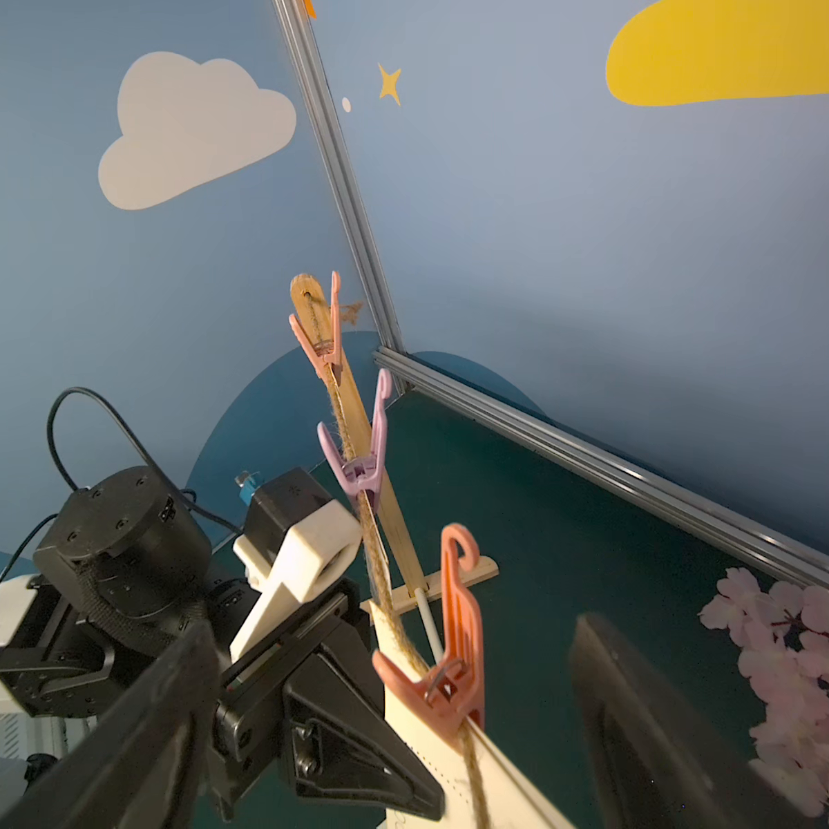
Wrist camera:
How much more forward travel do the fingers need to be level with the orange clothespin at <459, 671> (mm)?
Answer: 36 mm
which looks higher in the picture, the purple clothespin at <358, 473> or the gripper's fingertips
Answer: the purple clothespin at <358, 473>
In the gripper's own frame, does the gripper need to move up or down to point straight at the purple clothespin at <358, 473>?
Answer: down
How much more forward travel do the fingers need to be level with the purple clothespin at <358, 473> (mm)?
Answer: 124 mm
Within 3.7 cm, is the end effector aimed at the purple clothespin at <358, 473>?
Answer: no
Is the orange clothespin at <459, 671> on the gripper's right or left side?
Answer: right
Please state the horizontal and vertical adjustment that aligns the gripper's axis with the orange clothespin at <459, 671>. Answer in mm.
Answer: right by 24 mm, then down by 58 mm
